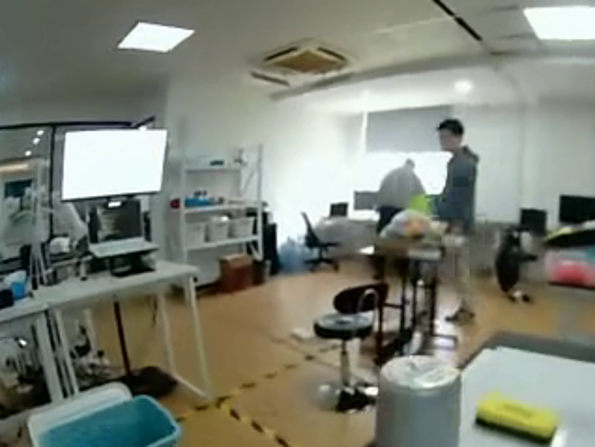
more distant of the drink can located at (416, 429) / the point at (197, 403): the point at (197, 403)
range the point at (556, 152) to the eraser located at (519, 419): 471 centimetres
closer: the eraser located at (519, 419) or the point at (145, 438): the eraser located at (519, 419)
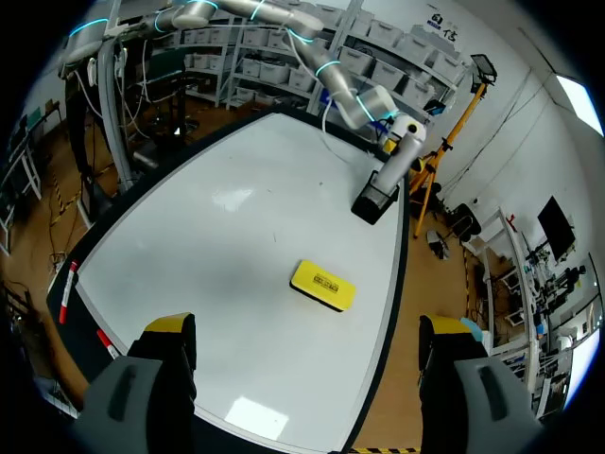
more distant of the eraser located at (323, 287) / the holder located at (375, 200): the holder
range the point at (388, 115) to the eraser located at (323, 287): 49 centimetres
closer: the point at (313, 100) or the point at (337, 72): the point at (337, 72)
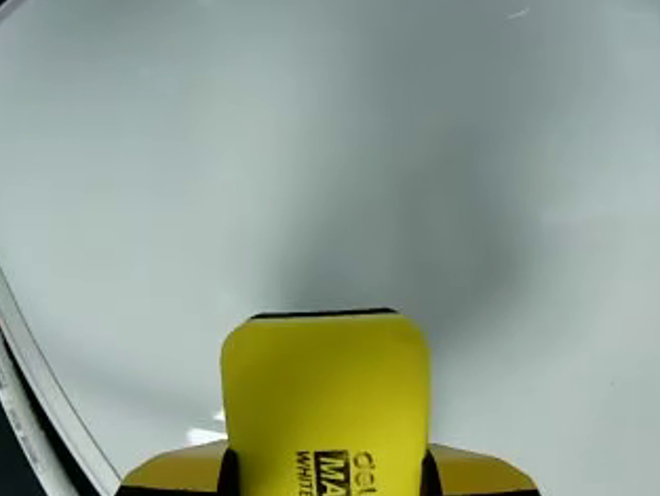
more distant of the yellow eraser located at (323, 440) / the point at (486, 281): the point at (486, 281)
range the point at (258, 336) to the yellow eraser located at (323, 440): 3 centimetres
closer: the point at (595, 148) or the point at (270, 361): the point at (270, 361)
